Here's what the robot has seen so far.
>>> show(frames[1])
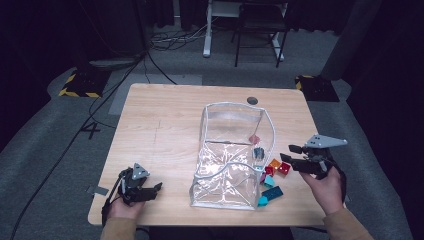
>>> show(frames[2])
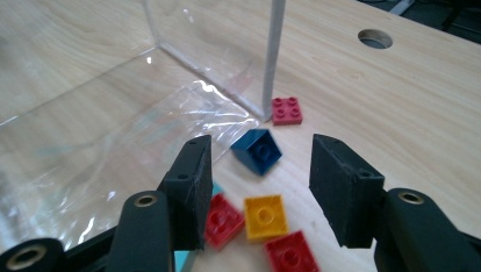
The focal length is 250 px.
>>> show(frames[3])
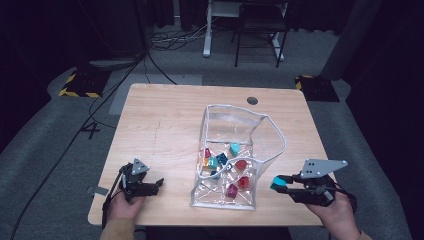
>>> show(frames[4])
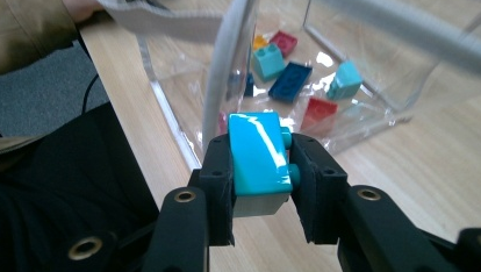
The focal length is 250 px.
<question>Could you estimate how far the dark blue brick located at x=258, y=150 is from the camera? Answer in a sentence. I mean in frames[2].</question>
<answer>The dark blue brick located at x=258, y=150 appears at a camera distance of 0.230 meters.</answer>
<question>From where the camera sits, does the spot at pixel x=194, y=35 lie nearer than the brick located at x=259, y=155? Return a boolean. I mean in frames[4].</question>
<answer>False</answer>
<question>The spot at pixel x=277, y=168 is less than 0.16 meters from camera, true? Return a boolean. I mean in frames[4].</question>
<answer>True</answer>
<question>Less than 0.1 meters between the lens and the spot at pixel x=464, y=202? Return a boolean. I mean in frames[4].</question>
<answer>False</answer>
